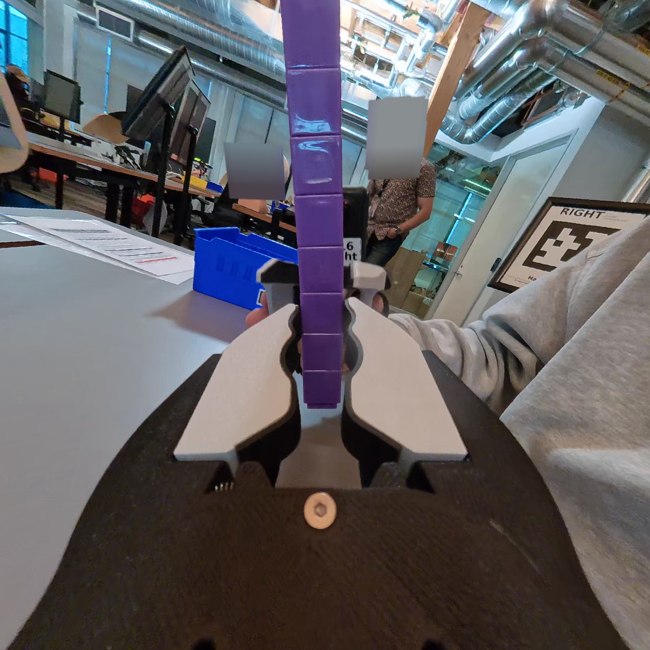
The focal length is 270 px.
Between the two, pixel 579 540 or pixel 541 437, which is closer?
pixel 579 540

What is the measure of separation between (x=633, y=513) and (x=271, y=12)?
5.434 meters

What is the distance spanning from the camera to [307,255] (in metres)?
0.117

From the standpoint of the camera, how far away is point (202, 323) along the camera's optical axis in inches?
15.02

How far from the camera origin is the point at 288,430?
0.235 feet

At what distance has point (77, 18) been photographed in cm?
493.3

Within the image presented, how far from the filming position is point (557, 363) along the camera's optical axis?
287 mm

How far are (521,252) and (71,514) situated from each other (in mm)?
1032

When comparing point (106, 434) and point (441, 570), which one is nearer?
point (441, 570)

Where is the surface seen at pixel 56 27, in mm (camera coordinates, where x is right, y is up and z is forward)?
(-4803, 5330, 4882)

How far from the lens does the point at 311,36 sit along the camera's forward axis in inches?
3.61

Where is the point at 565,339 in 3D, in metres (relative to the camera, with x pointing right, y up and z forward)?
(0.288, -0.017, 0.327)

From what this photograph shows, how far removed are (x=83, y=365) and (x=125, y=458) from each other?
0.244 metres

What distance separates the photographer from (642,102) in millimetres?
1992

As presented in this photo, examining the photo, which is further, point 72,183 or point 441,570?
point 72,183

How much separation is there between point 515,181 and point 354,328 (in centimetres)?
422.8

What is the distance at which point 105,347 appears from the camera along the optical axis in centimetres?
27.0
